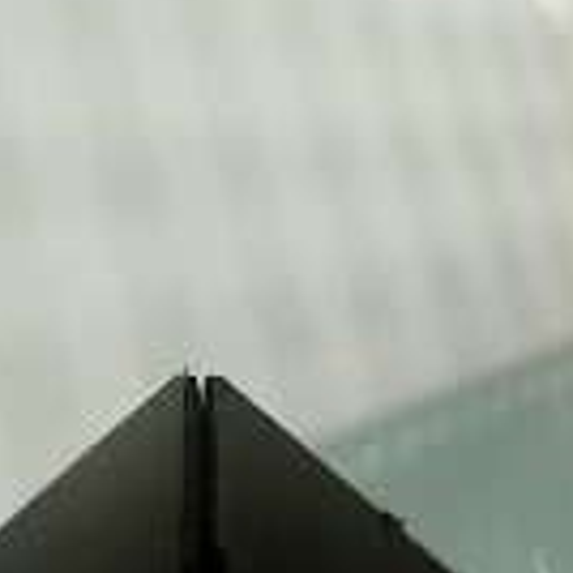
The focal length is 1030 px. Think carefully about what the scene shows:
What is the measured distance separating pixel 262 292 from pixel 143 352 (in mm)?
84

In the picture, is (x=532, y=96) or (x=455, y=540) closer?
(x=455, y=540)

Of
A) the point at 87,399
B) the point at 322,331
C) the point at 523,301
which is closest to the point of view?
the point at 87,399

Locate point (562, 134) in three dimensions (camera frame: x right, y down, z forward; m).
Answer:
(0.204, -0.113, 0.772)

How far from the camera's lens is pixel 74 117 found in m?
0.454

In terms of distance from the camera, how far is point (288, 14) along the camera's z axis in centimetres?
57.2

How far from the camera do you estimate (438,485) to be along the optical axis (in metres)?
0.580

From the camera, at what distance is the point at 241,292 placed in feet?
1.660

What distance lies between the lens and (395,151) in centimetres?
62.0

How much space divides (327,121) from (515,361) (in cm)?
20.3

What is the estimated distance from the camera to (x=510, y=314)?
66.9 cm

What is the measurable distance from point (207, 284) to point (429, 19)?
286 millimetres

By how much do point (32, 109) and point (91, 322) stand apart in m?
0.096

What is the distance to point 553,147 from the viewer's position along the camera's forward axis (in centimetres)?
75.9

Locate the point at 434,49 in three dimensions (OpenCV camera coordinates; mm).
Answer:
(96, -155, 672)

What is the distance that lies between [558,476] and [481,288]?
129mm

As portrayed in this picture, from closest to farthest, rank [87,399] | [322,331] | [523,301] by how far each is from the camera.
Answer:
1. [87,399]
2. [322,331]
3. [523,301]

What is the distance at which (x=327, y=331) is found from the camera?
21.40 inches

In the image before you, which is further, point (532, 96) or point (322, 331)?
point (532, 96)

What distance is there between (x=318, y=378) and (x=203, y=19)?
0.194m

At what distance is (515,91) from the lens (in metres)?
0.737

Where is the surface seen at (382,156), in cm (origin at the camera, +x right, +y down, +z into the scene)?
(5.7, -7.7, 61.0)
